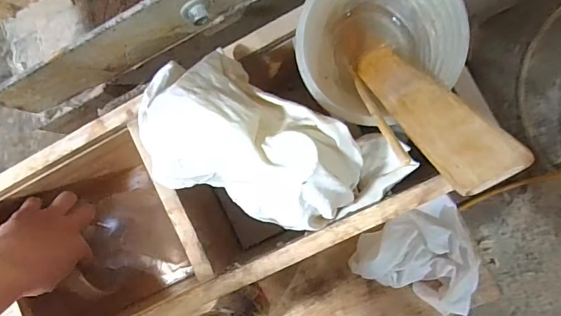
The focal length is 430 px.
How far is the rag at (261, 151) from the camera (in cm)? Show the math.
Endpoints: (151, 80), (378, 201)
True span ≈ 19.3 cm
Span in the image = sqrt((378 - 151)^2 + (201 - 80)^2) = 257 px
Depth = focal length * true span / span in the image = 430 * 19.3 / 257 = 32.3 cm
